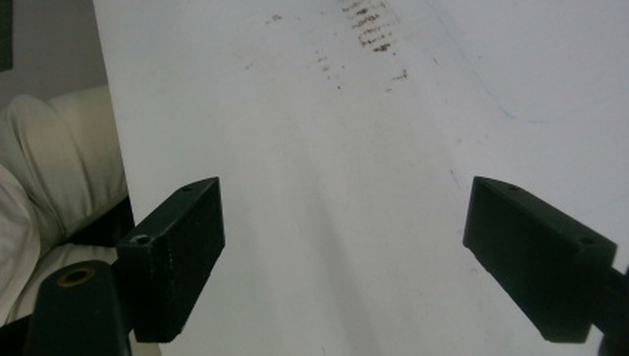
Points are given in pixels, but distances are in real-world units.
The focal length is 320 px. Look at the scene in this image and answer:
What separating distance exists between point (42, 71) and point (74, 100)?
3.073 ft

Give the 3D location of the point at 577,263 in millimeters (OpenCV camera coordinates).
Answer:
(53, 17, 64)

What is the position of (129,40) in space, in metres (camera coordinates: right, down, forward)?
(-0.172, -0.128, 0.299)

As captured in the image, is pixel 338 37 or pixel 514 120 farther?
pixel 338 37

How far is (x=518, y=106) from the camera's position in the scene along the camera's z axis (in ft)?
0.85

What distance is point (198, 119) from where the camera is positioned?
0.27 metres

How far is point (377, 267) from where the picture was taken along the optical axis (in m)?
0.22

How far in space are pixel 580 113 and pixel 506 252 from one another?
249 millimetres

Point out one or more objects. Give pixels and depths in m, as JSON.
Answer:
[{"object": "smudges", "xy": [367, 34], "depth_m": 0.289}]

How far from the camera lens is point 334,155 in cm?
25.2

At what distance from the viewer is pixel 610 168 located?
0.791 feet

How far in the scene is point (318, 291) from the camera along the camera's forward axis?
0.22 metres

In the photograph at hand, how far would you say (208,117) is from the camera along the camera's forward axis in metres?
0.27

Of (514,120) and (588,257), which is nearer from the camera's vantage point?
(588,257)

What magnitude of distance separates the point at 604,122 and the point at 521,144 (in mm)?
71

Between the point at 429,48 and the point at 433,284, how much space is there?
198mm

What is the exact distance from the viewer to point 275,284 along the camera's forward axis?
0.22 metres

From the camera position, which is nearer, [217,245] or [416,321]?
[217,245]
